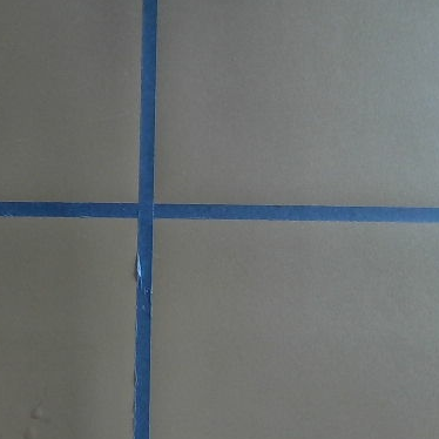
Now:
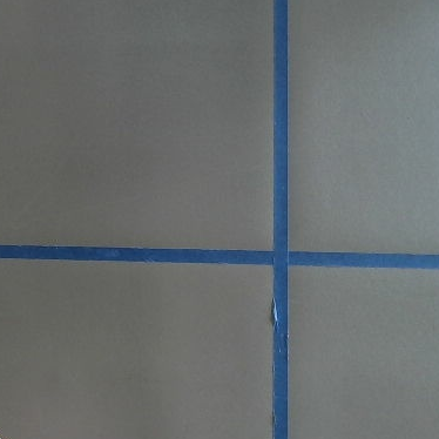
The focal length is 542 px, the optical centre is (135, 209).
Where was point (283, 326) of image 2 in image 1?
[147, 282]
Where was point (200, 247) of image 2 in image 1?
[61, 200]
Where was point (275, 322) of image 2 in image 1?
[138, 278]
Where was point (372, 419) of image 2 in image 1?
[236, 376]
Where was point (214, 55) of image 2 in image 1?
out of view
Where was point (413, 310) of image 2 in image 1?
[280, 263]
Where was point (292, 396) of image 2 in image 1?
[155, 354]
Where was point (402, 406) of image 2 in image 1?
[266, 362]
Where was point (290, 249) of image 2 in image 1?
[156, 201]
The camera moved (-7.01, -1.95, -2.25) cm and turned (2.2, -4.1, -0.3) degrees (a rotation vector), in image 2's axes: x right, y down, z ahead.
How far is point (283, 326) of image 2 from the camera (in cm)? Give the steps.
Match in image 1: (147, 282)
Lens distortion: small
With the camera's turn undone = (147, 282) rotated by (-2.2, 4.1, 0.3) degrees = (186, 304)
Shift in x = 186 - 283 = -97 px
Pixels from centre = 186 - 135 = 51 px
Depth = (focal length × move right - pixels from centre × move ahead) / shift = (542 × (-7.01) - 51 × (-2.25)) / (-97) = (-3799.42 - (-114.75)) / (-97) = -3684.67 / (-97) = 38.0 cm
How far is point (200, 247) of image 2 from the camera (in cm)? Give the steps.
Match in image 1: (61, 200)
Lens distortion: small
With the camera's turn undone = (61, 200) rotated by (-2.2, 4.1, 0.3) degrees = (100, 221)
Shift in x = 100 - 200 = -100 px
Pixels from centre = 100 - 135 = -35 px
Depth = (focal length × move right - pixels from centre × move ahead) / shift = (542 × (-7.01) - (-35) × (-2.25)) / (-100) = (-3799.42 - 78.75) / (-100) = -3878.17 / (-100) = 38.8 cm
